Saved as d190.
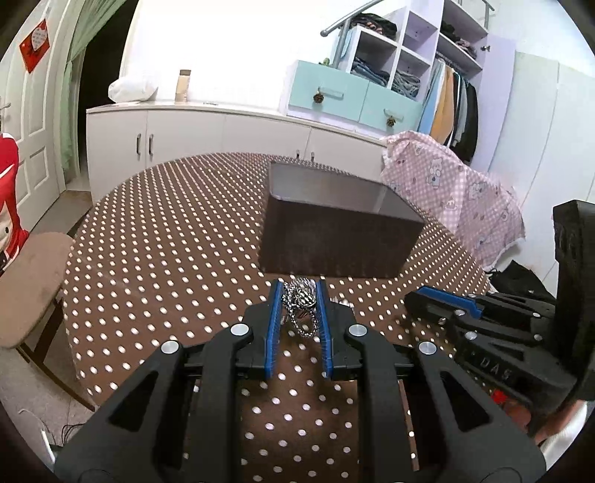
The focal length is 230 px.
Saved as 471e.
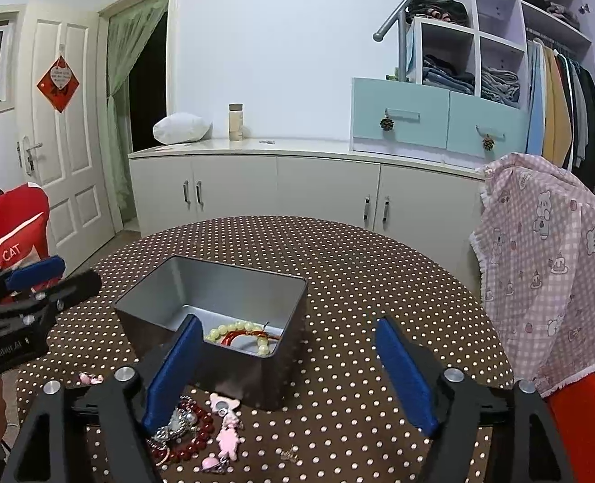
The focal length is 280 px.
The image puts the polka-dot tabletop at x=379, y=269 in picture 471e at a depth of 373 mm.
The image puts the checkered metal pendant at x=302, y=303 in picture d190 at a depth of 126 mm.
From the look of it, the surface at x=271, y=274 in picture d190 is 184 mm from the camera.
